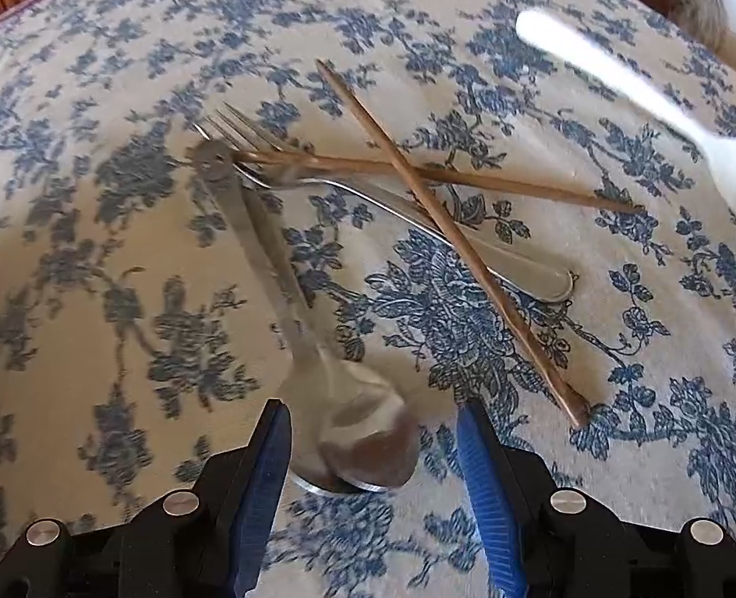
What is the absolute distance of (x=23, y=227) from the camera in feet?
0.68

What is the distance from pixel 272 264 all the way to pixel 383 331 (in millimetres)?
53

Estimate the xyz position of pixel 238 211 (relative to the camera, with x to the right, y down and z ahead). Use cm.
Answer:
(-5.7, -3.8, 20.1)

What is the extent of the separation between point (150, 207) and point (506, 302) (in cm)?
16.2

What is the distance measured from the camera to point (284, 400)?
0.15m

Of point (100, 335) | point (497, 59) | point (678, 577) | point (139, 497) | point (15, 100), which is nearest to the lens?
point (678, 577)

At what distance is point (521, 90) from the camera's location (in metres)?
0.24

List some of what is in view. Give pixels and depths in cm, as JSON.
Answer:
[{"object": "metal spoon", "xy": [354, 433], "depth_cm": 13.5}, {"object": "metal fork", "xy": [253, 144], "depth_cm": 22.4}]

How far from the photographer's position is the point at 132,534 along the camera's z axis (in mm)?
69

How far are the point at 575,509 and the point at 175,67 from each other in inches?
12.58

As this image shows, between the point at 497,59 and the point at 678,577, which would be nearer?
the point at 678,577

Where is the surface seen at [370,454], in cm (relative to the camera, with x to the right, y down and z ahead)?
(0.1, 4.4, 12.9)

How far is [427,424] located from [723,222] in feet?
0.59

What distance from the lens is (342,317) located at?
17.3cm

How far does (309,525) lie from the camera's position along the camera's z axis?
0.14 meters

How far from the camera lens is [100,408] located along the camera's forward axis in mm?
157

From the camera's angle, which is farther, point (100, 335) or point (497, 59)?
point (497, 59)

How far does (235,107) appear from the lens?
9.51 inches
